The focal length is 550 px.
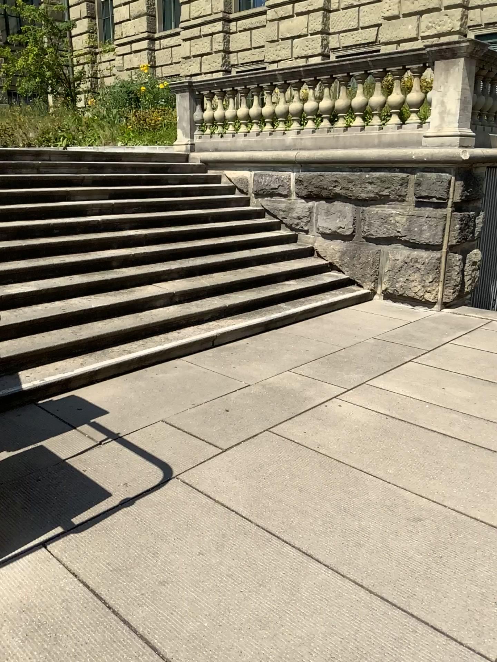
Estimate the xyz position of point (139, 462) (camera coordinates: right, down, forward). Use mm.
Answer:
(-594, 769, 3041)

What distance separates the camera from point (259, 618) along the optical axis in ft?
6.52

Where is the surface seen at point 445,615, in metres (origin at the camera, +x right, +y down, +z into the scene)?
(0.73, 1.07, 2.02)

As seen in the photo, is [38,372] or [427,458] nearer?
[427,458]

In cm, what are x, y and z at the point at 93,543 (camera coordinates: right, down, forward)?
(-67, 95, 238)

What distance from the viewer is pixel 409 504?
105 inches

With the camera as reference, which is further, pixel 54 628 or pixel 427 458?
pixel 427 458

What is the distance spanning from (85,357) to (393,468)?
2.63 m

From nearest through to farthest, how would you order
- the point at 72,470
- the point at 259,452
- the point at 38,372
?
the point at 72,470 < the point at 259,452 < the point at 38,372

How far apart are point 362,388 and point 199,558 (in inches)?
85.2

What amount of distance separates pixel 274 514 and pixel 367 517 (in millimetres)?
434

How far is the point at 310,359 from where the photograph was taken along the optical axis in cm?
473

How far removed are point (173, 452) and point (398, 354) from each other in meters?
2.42

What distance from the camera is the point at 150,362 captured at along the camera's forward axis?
15.3 ft

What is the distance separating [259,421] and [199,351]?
4.88ft

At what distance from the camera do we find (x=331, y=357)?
4.78 meters

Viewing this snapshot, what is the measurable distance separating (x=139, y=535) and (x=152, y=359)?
2.39 metres

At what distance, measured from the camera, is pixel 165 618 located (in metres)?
1.99

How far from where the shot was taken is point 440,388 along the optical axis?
4086 mm

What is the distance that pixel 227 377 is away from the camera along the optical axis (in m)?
4.31

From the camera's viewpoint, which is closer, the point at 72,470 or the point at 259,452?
the point at 72,470

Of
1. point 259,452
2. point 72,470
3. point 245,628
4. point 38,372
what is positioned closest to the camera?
point 245,628

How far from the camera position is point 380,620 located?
6.54 feet
